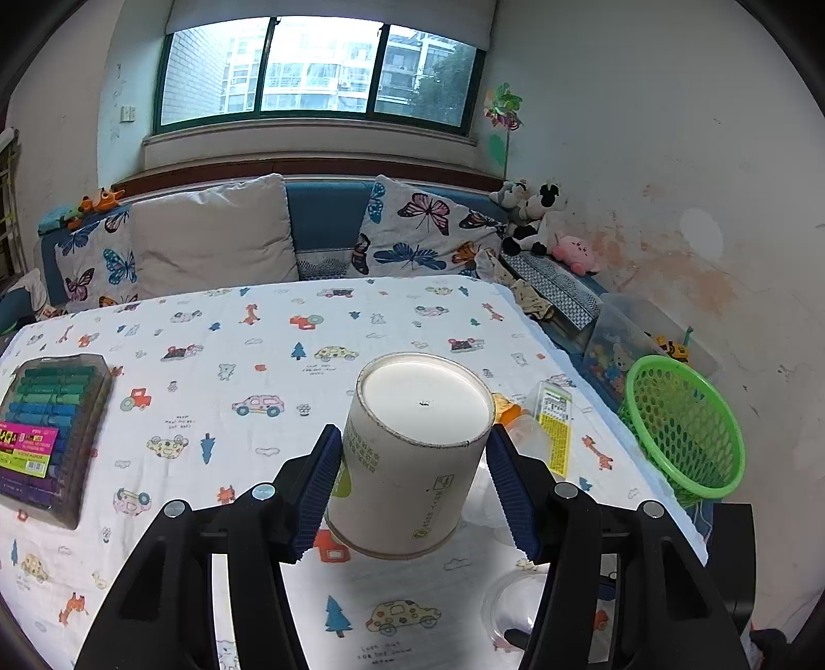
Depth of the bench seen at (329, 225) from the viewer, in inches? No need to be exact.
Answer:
Around 43 in
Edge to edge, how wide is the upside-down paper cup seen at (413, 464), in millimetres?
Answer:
Around 51 mm
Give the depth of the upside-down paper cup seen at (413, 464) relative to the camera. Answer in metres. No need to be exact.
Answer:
Around 0.10 m
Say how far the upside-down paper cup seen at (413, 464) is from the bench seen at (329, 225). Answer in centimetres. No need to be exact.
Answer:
Around 115 cm
